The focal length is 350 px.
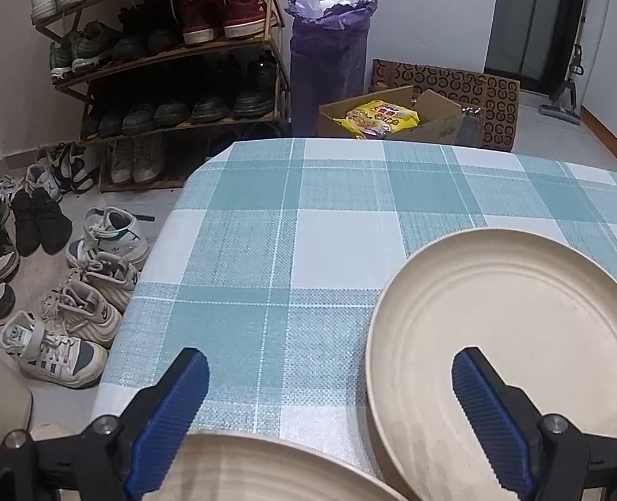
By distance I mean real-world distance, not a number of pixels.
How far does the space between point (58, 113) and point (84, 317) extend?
3.455ft

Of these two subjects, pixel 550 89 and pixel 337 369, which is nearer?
pixel 337 369

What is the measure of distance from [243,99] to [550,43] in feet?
5.402

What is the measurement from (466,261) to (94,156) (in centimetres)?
124.6

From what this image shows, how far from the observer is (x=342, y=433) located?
0.156 m

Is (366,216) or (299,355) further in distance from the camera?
(366,216)

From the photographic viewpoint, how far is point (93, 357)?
0.599 m

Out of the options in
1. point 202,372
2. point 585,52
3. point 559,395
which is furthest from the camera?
point 585,52

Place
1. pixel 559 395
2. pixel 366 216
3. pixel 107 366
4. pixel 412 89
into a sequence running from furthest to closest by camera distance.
pixel 412 89
pixel 366 216
pixel 107 366
pixel 559 395

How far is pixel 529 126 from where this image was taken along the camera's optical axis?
54.33 inches

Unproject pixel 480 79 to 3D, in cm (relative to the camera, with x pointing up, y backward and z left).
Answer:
(53.7, -91.1, -52.6)

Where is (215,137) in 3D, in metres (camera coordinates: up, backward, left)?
(0.340, -0.998, 0.283)

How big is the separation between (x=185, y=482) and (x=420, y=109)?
944 millimetres

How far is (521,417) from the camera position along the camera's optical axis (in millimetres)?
67

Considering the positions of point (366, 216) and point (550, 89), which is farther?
point (550, 89)

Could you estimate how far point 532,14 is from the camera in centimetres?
120.3

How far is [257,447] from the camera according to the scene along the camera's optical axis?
0.130 m

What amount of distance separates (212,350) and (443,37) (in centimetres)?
107.7

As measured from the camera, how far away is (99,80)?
0.902 metres

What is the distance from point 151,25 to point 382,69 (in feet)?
2.174

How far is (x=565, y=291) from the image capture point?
0.643ft

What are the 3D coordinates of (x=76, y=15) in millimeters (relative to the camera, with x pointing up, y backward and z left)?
(743, -750, 752)

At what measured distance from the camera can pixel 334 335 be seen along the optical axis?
19.6 centimetres
